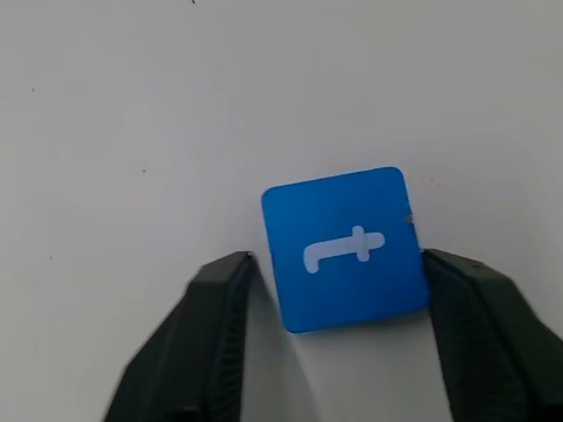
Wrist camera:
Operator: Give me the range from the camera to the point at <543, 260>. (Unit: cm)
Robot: 11.6 cm
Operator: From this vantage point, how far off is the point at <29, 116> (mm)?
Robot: 129 mm
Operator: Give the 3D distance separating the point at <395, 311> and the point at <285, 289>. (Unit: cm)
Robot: 2.3 cm
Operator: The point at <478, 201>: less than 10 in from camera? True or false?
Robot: true
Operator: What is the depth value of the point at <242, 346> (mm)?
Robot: 89 mm
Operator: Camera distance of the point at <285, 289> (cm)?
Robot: 9.5 cm
